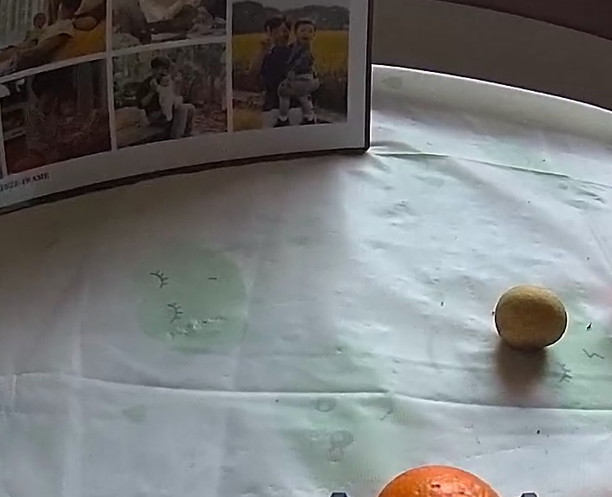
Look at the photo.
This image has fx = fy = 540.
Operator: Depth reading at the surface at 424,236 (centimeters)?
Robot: 24.5 centimetres.
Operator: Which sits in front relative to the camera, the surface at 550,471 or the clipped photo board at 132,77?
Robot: The surface at 550,471.
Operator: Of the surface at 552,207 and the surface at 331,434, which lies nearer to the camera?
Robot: The surface at 331,434.
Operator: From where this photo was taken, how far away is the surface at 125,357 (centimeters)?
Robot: 18.0 centimetres.
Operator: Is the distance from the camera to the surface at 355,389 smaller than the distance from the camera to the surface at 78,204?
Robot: Yes.
